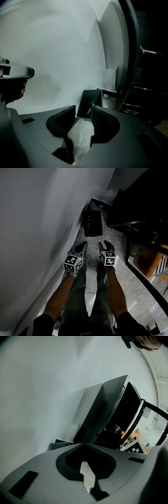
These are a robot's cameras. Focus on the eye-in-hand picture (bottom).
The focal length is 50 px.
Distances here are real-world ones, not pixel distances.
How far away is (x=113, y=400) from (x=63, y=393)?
1.194 ft

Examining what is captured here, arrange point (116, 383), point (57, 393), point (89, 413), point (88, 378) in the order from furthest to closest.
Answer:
point (89, 413) > point (88, 378) > point (116, 383) > point (57, 393)

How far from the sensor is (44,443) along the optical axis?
244 mm

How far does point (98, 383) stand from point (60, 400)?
51.4cm

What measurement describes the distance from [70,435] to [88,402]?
518mm

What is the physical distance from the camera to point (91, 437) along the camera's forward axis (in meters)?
0.43

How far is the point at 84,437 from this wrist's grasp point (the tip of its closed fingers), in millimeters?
465

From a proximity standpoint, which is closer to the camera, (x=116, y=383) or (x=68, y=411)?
(x=116, y=383)

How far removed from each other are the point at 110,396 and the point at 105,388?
0.554 ft

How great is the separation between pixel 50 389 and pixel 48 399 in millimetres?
40

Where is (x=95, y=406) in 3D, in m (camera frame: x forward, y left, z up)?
(0.534, -0.130, 0.145)

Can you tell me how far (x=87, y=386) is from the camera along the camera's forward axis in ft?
1.72

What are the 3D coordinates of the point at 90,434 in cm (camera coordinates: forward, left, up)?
(46.5, -5.9, -13.8)

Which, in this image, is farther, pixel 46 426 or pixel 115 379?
pixel 115 379

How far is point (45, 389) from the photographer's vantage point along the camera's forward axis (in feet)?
0.38

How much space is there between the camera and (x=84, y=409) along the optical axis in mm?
642

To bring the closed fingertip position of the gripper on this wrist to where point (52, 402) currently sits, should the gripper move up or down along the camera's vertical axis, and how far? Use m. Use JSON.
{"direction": "up", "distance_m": 0.138}

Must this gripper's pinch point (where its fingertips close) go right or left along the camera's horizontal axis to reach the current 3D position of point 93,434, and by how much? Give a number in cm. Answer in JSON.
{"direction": "right", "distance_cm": 7.5}

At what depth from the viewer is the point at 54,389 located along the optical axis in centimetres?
17.6

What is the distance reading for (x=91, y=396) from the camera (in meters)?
0.58

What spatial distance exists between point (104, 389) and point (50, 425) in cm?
60.9

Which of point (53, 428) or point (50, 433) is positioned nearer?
point (50, 433)

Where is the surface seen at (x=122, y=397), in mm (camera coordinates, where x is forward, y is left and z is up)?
(285, -282, 164)

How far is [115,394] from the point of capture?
302mm

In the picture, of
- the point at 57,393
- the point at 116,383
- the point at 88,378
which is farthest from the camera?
the point at 88,378

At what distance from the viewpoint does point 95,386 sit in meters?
0.53

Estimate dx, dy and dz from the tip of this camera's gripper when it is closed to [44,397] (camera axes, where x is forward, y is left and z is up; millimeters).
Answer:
(18, 139, 126)
